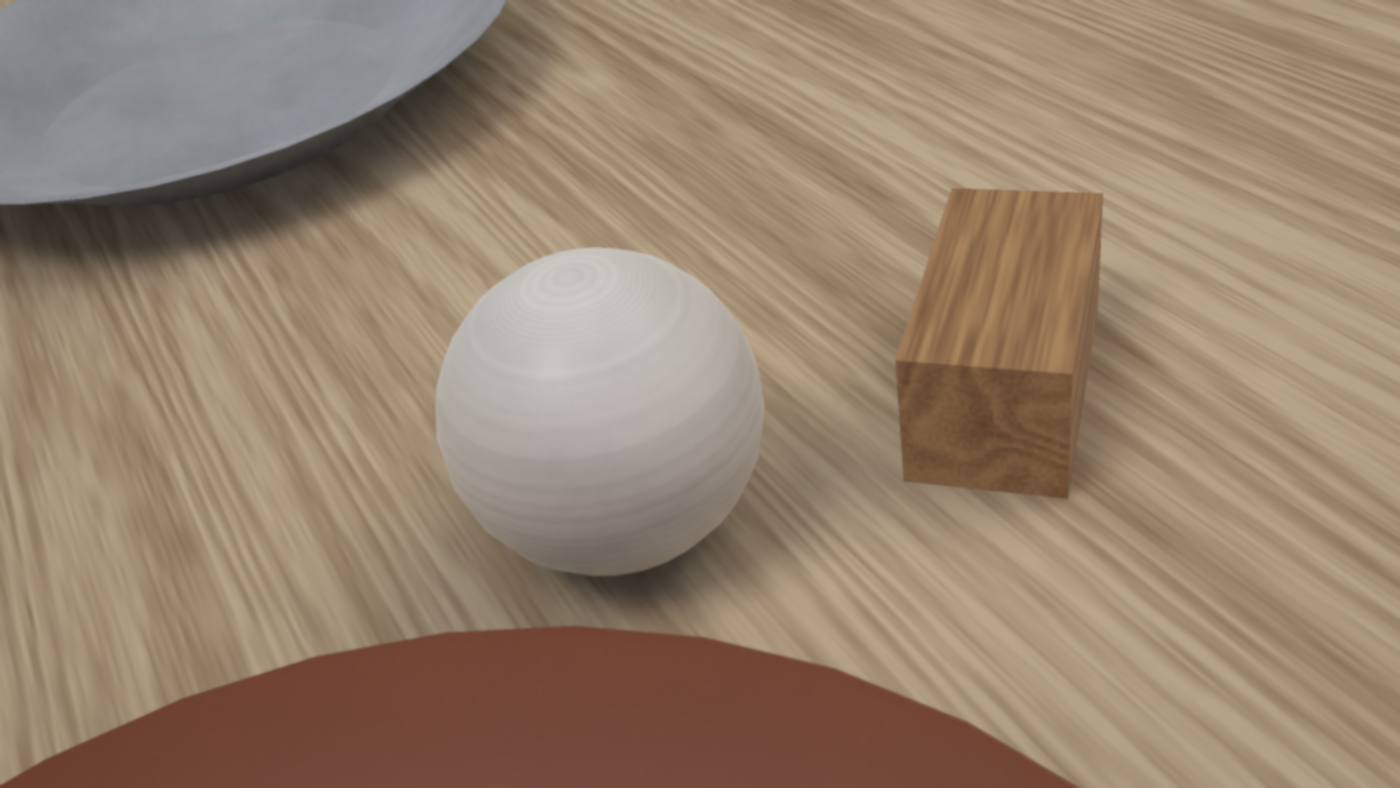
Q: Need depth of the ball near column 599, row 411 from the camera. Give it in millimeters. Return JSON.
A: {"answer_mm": 204}
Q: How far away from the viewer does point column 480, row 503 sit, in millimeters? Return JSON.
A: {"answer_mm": 217}
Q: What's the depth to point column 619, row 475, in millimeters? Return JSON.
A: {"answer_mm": 206}
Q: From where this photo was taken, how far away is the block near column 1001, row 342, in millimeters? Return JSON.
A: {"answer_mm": 230}
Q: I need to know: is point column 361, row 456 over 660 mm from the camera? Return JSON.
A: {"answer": false}
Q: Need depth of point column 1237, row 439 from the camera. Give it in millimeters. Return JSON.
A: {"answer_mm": 244}
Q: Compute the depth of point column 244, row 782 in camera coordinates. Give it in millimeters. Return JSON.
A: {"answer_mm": 198}
